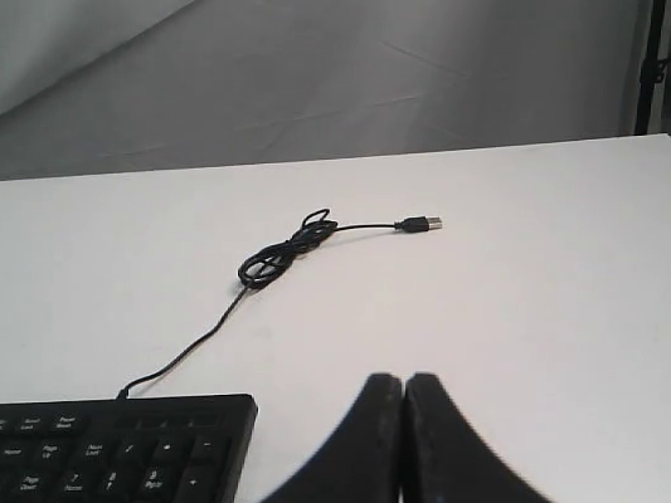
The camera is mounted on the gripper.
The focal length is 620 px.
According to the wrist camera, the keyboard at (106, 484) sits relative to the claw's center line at 128mm down.
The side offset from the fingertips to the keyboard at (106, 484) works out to 140mm to the left.
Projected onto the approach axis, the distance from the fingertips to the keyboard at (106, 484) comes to 151mm.
